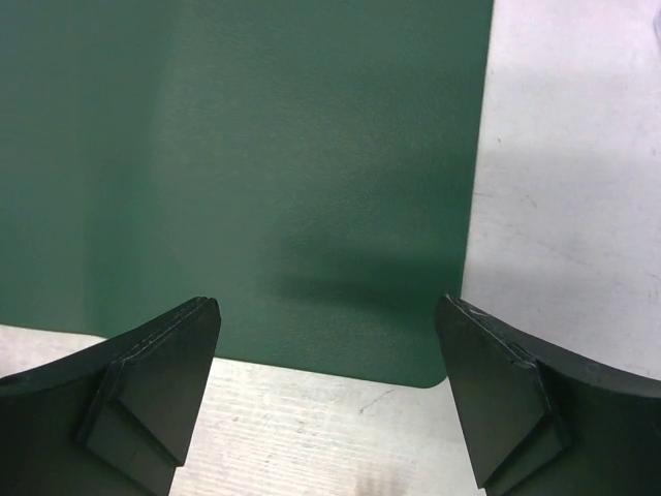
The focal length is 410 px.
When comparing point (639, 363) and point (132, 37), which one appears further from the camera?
point (132, 37)

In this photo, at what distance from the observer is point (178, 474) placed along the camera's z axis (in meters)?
0.23

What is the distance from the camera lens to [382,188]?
184 millimetres

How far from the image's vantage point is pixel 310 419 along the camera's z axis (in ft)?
0.69

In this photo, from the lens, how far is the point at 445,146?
176mm

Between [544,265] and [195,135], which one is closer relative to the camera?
[544,265]

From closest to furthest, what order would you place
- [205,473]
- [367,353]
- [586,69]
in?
[586,69] → [367,353] → [205,473]

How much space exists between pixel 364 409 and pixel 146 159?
168 millimetres

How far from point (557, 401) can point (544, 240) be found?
117 millimetres

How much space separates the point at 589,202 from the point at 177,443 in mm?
176

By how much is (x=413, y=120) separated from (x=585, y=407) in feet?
0.46

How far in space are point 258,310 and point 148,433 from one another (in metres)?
0.11

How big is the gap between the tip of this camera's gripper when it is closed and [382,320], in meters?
0.06

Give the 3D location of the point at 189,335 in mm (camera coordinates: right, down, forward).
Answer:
(-41, 26, 120)

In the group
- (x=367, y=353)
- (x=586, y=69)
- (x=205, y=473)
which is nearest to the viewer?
(x=586, y=69)

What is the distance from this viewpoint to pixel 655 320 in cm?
16.8

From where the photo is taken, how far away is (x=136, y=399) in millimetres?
87

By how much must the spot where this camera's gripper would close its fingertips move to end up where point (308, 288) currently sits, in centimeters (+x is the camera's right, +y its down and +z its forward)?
(-0.7, 0.2, 5.0)

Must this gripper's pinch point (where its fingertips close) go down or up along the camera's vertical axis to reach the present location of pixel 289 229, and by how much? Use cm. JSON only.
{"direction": "up", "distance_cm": 2.7}

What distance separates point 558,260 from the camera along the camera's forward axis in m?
0.17

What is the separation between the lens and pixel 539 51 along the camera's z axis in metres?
0.16

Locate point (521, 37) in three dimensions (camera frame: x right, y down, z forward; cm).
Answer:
(7.8, -8.5, 16.3)

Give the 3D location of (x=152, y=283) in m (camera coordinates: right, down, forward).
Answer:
(-0.095, 0.020, 0.217)

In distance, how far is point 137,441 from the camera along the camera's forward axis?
88 millimetres

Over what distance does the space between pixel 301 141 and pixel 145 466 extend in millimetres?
142

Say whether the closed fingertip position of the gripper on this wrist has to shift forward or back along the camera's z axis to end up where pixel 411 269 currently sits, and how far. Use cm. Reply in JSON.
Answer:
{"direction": "forward", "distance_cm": 3.7}

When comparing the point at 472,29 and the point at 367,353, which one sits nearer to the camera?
the point at 472,29
